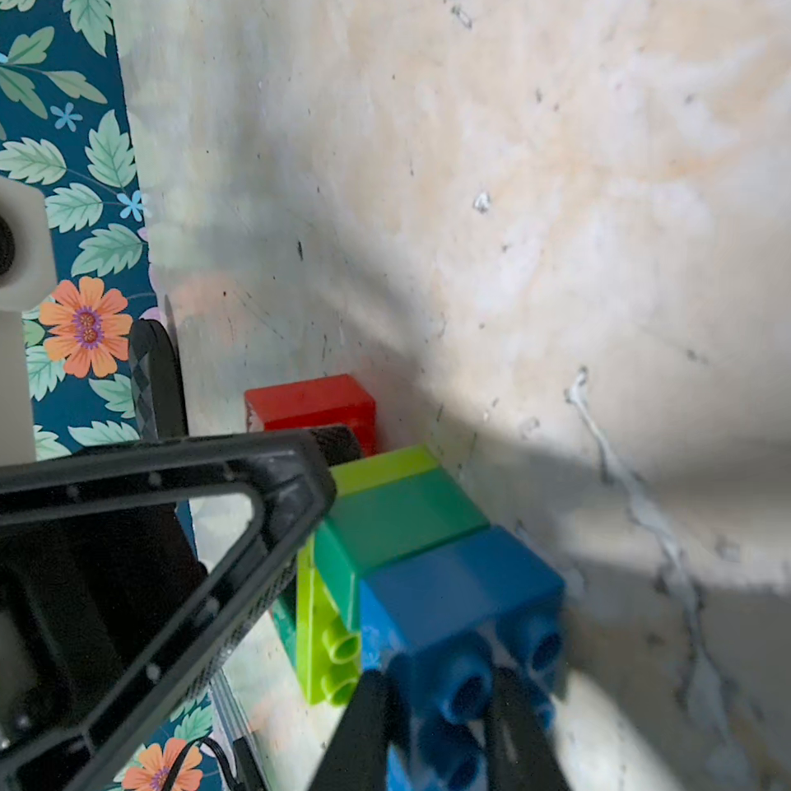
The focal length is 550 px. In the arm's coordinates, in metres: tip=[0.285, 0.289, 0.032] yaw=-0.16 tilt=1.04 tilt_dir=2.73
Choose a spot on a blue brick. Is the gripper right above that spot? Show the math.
Blue brick: pixel (453, 594)
Spot straight below the gripper: (535, 645)
Error right in the picture ≈ -0.001 m
Error up in the picture ≈ 0.017 m
Picture right, in the arm's axes = (cos(yaw), sin(yaw)) = (cos(-0.16), sin(-0.16)) = (0.987, -0.159)
Picture up, in the arm's axes = (-sin(yaw), cos(yaw)) = (0.159, 0.987)
Move = error right · picture right + error up · picture up = -0.001 · (0.987, -0.159) + 0.017 · (0.159, 0.987) = (0.002, 0.017) m
New position = tip + move = (0.285, 0.289) + (0.002, 0.017) = (0.287, 0.306) m
Length of the move = √(0.002² + 0.017²) = 0.017 m
Lined up (within 0.02 m)? 0.017 < 0.02, so yes
